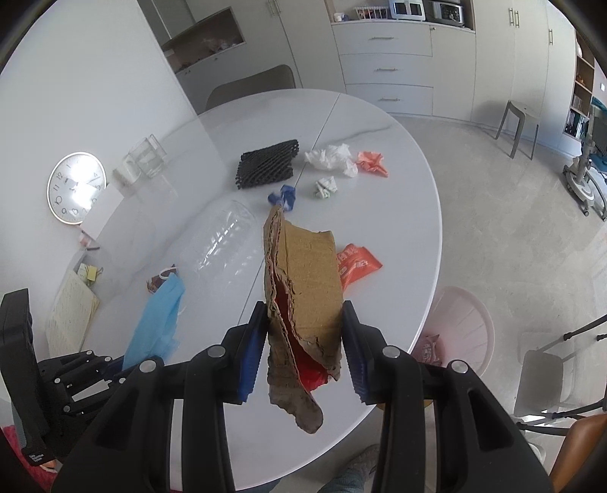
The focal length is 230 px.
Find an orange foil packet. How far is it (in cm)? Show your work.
Position in the image: (357, 262)
Edge pixels: (344, 248), (362, 277)
Size in the image = √((362 - 344)² + (277 - 248)²) = 34 px
Real size ≈ 4.1 cm
Distance from the camera = focal length × real size / size in the image = 230 × 4.1 / 34 = 27.7 cm
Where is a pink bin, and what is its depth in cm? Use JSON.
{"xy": [462, 322], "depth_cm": 47.3}
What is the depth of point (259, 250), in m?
0.348
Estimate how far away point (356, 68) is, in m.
1.517
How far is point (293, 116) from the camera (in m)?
0.583
